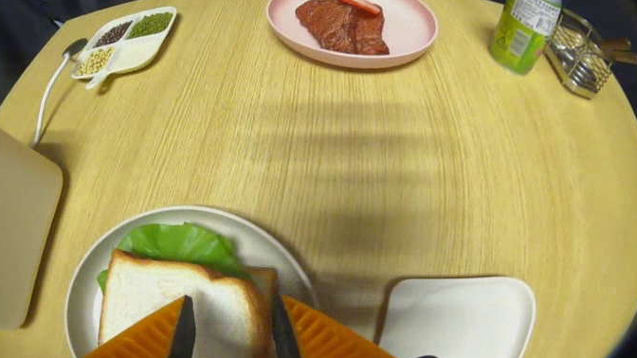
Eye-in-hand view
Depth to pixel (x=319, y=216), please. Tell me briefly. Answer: Looking through the camera, pixel (x=319, y=216) is about 24.2 centimeters away.
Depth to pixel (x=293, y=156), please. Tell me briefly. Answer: Looking through the camera, pixel (x=293, y=156) is about 26.5 centimeters away.
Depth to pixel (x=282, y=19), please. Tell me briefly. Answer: Looking through the camera, pixel (x=282, y=19) is about 33.4 centimeters away.
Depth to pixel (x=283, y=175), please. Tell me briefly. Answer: Looking through the camera, pixel (x=283, y=175) is about 25.8 centimeters away.
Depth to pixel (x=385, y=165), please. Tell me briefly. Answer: Looking through the camera, pixel (x=385, y=165) is about 25.9 centimeters away.
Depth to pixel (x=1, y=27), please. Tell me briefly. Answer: Looking through the camera, pixel (x=1, y=27) is about 41.0 centimeters away.
